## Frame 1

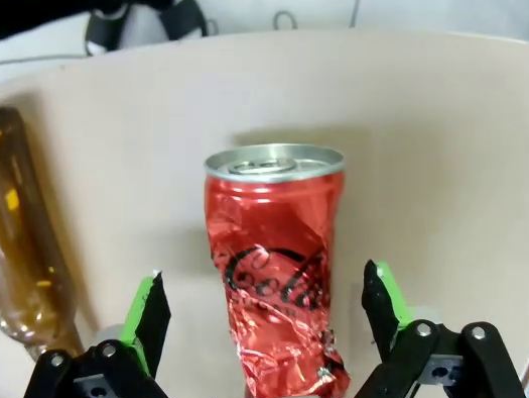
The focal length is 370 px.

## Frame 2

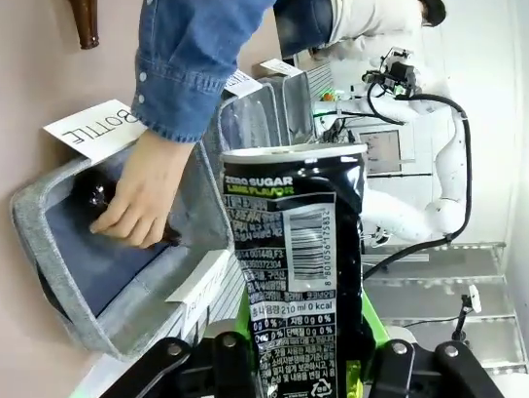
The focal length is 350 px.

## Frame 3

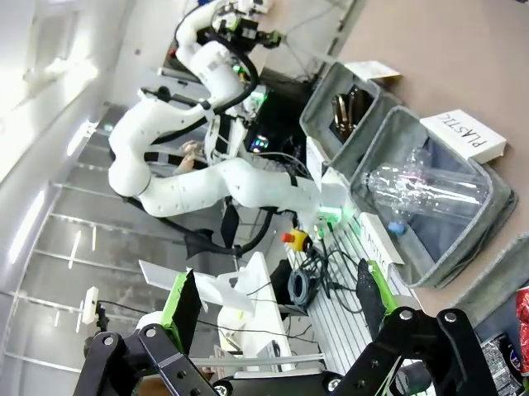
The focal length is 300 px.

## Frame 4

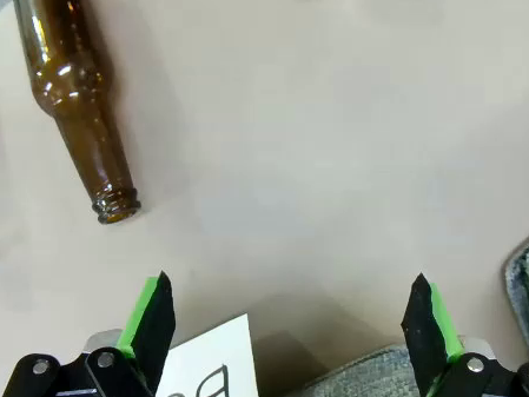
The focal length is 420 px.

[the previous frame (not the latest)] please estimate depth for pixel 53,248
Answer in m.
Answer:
3.054 metres
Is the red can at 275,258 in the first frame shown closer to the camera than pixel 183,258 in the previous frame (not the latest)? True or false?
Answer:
true
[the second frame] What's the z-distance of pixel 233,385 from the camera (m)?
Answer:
0.090 metres
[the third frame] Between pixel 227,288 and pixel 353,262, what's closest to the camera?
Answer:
pixel 353,262
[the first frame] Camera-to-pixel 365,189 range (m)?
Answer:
0.160 metres
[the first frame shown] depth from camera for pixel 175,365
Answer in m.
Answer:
0.208 metres
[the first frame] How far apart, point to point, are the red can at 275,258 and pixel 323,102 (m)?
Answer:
0.071 metres
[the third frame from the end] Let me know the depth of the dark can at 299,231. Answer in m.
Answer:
0.109 metres
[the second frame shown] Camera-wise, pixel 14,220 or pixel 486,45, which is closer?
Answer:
pixel 14,220
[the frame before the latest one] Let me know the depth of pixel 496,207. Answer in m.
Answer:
0.316 metres
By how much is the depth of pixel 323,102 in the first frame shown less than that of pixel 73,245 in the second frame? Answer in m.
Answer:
0.238 metres
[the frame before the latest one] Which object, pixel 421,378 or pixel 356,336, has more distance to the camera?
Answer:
pixel 356,336
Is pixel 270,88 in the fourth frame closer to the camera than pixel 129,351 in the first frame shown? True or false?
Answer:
false
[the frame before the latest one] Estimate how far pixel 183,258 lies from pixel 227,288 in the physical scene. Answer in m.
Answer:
2.795 metres
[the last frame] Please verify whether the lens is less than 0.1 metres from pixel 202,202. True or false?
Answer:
false
